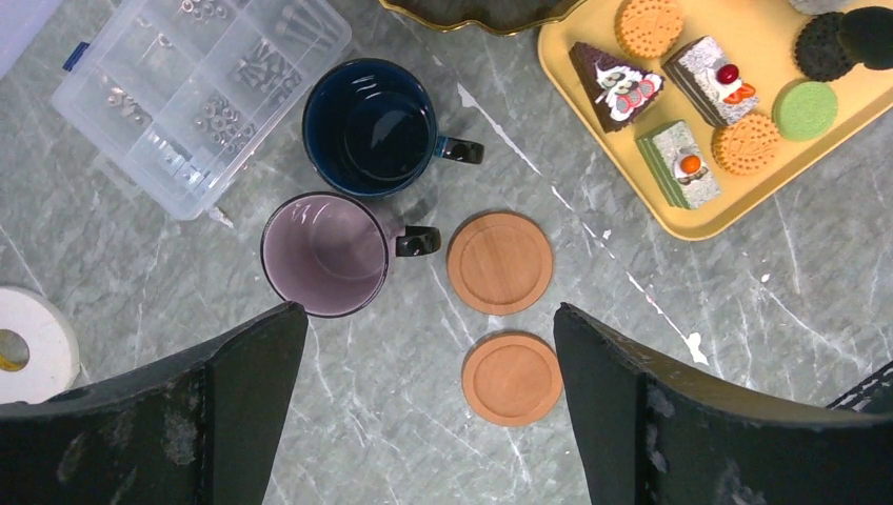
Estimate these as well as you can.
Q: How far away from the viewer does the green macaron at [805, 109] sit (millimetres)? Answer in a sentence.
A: The green macaron at [805, 109] is at a depth of 352 mm.
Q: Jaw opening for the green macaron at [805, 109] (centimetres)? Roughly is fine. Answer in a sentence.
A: In reality, the green macaron at [805, 109] is 5 cm wide.
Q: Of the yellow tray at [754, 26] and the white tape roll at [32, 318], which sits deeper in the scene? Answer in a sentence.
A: Between the yellow tray at [754, 26] and the white tape roll at [32, 318], the more distant from the lens is the white tape roll.
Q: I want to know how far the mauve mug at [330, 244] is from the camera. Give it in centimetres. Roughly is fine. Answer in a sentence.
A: From where the picture was taken, the mauve mug at [330, 244] is about 39 cm away.
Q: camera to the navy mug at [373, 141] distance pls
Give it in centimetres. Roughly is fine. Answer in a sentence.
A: The navy mug at [373, 141] appears at a camera distance of 38 cm.
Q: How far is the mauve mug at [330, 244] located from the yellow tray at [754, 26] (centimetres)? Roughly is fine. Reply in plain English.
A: Straight-line distance, the mauve mug at [330, 244] to the yellow tray at [754, 26]: 38 cm.
